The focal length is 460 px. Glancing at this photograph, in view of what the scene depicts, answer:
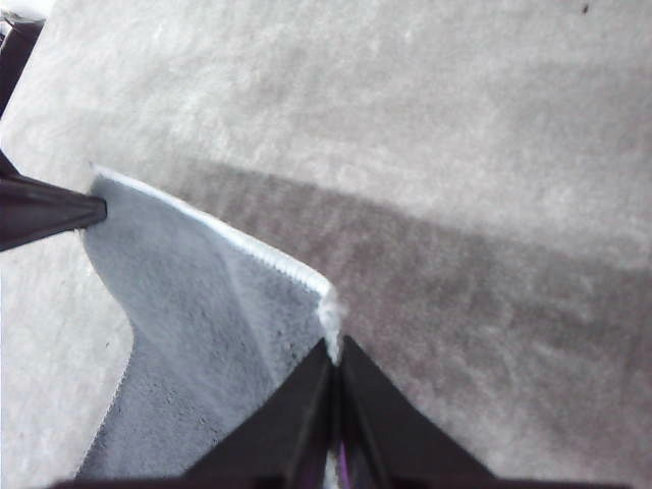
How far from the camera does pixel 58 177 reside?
485 mm

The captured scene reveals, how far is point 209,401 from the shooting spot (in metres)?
0.243

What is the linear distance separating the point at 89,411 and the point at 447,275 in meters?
0.270

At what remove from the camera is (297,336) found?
8.12 inches

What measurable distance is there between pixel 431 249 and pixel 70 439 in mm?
288

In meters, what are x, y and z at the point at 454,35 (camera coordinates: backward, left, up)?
(-0.222, -0.058, 0.100)

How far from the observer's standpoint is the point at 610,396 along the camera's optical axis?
14.3cm

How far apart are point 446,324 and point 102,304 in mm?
278

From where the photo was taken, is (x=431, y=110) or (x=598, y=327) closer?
(x=598, y=327)

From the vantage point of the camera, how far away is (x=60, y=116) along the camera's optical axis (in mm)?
543

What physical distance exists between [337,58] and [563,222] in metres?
0.165

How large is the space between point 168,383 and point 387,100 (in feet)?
0.659

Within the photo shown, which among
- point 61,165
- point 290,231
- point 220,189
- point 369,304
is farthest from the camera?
point 61,165

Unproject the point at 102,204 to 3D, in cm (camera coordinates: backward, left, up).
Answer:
(-24.1, 12.1, 2.0)

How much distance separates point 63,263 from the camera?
1.358 ft

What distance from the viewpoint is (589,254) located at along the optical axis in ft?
0.519

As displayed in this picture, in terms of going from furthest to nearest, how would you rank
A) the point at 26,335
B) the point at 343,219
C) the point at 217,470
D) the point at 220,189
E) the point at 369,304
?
1. the point at 26,335
2. the point at 220,189
3. the point at 343,219
4. the point at 369,304
5. the point at 217,470

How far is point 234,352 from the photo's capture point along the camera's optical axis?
23.4 cm

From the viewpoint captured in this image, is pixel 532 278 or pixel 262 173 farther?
pixel 262 173

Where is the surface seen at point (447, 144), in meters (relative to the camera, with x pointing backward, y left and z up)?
(-0.206, -0.050, 0.044)

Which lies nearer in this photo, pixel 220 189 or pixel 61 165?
pixel 220 189

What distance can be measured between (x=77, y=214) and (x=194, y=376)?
0.340 ft

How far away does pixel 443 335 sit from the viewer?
0.180 metres
